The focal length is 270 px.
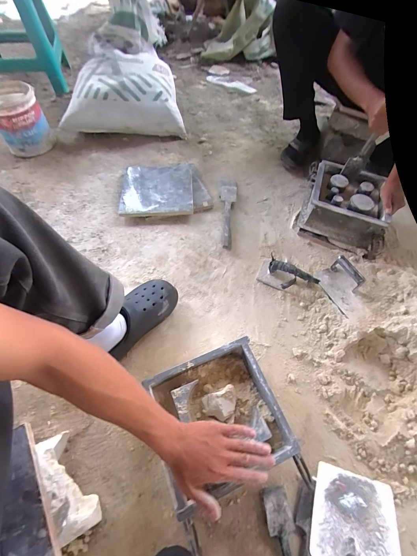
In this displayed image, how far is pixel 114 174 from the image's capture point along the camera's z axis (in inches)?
39.56

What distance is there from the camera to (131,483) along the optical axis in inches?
21.79

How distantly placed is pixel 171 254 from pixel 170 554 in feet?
2.203

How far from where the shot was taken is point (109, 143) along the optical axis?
3.620 ft

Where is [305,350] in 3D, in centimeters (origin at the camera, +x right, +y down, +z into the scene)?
(25.9, 19.4, 71.2)

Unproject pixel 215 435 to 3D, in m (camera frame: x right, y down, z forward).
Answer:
(0.012, 0.263, 0.443)

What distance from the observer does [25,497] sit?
1.317ft

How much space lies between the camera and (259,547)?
0.514 m

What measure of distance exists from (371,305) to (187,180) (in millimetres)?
738

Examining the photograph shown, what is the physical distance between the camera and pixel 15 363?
25.5 cm

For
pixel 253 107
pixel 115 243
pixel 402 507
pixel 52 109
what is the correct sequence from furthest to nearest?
pixel 253 107 → pixel 52 109 → pixel 115 243 → pixel 402 507

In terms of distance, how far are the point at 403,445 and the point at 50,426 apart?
0.813 m

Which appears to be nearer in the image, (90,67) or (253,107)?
(90,67)

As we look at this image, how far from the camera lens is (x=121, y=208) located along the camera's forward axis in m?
0.909

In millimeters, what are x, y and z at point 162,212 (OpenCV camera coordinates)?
(-155, -222, 905)

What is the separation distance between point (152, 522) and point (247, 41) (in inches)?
90.53

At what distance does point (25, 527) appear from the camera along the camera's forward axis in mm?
385

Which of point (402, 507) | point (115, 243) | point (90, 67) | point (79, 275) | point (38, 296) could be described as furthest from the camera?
point (90, 67)

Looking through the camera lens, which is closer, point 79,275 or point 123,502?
point 79,275

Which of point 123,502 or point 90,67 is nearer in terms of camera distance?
point 123,502

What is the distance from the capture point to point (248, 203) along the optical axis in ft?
3.184

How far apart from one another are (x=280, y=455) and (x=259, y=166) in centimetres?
100.7

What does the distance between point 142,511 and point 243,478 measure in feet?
0.858
